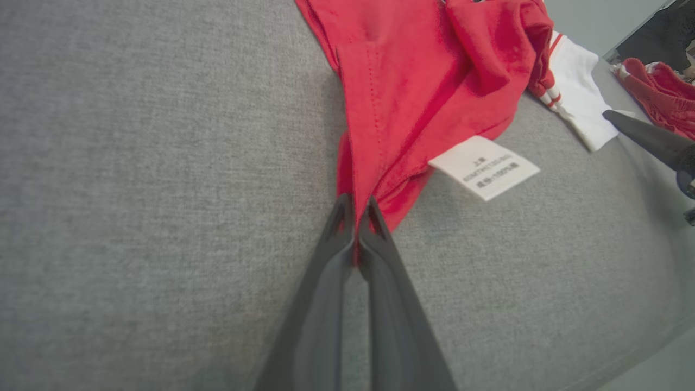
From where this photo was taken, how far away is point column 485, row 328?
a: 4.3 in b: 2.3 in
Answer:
a
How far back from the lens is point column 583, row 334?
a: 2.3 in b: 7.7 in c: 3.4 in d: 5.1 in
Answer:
d
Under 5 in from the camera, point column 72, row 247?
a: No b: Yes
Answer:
b
